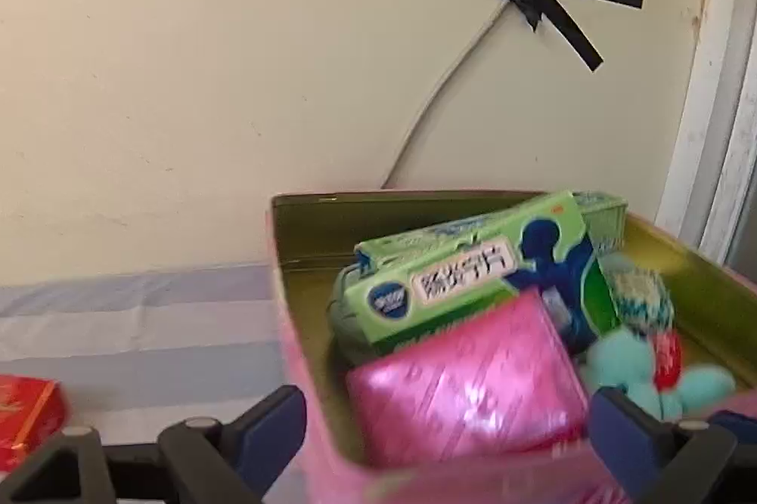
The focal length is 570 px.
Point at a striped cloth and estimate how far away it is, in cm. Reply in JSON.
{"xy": [79, 322], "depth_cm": 34.4}
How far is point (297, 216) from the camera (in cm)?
43.3
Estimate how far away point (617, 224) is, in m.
0.407
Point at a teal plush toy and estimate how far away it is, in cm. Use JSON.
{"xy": [640, 374], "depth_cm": 26.2}
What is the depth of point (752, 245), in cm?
62.2
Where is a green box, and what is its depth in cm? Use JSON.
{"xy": [459, 278], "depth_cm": 28.1}
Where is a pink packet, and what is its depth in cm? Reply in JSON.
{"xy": [467, 383], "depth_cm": 24.1}
